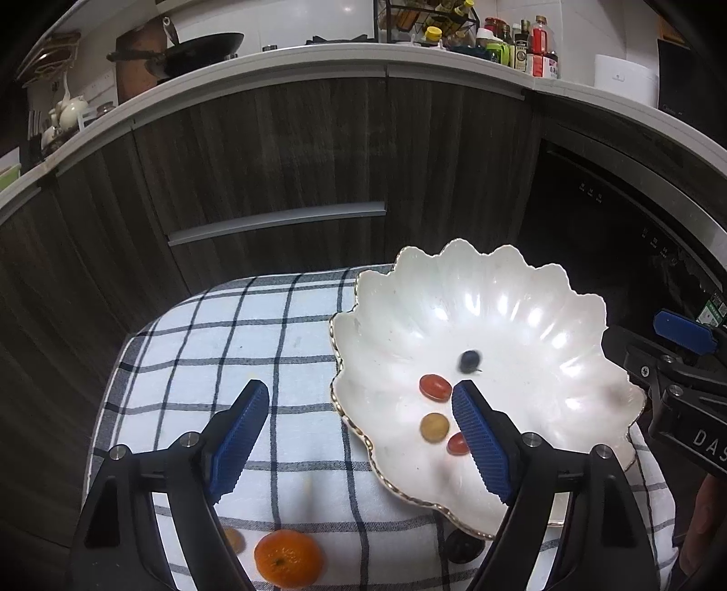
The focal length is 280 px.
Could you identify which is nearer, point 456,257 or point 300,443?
point 300,443

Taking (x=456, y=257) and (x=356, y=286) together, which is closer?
(x=356, y=286)

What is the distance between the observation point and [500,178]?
624mm

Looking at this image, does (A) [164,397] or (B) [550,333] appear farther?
(B) [550,333]

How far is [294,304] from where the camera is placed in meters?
0.320

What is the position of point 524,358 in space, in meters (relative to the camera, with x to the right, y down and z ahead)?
(0.170, 0.051, 0.250)

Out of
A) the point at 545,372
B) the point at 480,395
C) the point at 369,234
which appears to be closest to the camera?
the point at 480,395

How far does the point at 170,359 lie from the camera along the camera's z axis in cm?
25.9

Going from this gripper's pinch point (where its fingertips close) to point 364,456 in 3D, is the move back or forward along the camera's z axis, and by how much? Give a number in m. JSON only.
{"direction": "forward", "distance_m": 0.070}

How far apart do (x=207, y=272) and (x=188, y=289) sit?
0.102m

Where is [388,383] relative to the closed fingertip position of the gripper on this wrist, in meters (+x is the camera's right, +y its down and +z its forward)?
(0.025, 0.028, 0.102)

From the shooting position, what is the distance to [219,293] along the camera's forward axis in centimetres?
33.8

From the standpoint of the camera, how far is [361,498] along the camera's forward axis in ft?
0.571

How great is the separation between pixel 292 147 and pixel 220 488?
622 millimetres

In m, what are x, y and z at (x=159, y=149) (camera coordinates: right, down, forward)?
(-0.463, -0.369, 0.439)

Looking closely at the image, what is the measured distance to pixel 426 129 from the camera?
20.63 inches

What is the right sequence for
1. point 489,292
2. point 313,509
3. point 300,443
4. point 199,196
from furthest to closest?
point 199,196
point 489,292
point 300,443
point 313,509

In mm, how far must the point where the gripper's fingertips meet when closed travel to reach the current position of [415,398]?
116

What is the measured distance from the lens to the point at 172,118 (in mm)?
399

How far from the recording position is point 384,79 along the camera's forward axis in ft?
1.421

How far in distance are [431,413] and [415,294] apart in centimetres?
12.5

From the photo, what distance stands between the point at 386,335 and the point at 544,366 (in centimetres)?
17.1

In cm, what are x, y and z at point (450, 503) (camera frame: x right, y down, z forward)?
(5.6, 11.9, 13.5)

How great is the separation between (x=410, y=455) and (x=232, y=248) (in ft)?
2.183

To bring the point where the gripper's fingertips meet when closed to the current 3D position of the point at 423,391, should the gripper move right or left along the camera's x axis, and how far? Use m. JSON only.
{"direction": "right", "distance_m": 0.054}

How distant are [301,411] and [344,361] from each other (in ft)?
0.237

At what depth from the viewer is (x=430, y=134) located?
534 millimetres
